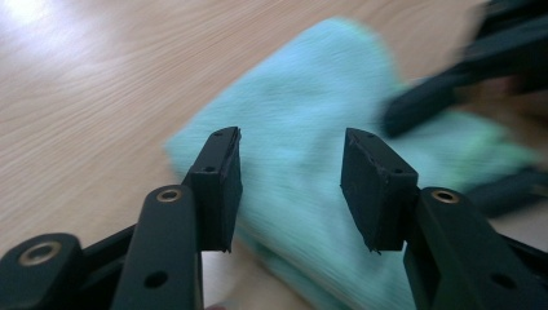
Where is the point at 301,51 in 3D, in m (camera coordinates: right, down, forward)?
(0.014, -0.053, 0.143)

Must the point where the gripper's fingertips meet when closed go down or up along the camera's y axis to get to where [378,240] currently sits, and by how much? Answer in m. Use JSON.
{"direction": "down", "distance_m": 0.022}

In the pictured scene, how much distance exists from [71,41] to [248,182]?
0.524 ft

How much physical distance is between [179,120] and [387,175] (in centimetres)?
11.4

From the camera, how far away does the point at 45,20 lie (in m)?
0.184

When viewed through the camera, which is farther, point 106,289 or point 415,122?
point 415,122

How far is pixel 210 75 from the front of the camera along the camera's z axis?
0.553 feet

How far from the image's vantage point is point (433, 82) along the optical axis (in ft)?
0.434

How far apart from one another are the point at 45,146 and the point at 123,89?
48 mm

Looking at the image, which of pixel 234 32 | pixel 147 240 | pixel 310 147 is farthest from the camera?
pixel 234 32

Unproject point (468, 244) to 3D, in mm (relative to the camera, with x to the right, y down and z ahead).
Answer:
(39, 18, 55)

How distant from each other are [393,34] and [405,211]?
0.554ft

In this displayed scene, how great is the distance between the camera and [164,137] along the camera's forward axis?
0.145 m

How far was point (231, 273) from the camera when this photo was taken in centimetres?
11.5

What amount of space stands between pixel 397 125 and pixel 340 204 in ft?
0.171

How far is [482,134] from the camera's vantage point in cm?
13.6

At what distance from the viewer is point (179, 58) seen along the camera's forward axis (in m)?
0.174

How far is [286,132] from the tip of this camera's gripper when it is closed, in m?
0.014

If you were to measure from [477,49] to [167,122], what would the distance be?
0.510 ft

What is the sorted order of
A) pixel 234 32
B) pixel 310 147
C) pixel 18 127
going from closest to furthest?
pixel 310 147 → pixel 18 127 → pixel 234 32

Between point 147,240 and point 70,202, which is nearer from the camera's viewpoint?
point 147,240

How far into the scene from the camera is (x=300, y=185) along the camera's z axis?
106mm

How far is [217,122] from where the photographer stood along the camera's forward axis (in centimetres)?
11.8

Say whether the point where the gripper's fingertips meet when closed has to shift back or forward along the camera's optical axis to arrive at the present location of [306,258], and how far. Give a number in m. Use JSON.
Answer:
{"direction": "back", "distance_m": 0.018}

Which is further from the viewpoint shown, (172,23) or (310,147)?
(172,23)

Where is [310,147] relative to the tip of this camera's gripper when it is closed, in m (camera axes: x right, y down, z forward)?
(0.005, -0.005, 0.004)

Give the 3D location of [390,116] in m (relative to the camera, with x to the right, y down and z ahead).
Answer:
(0.054, -0.018, 0.129)
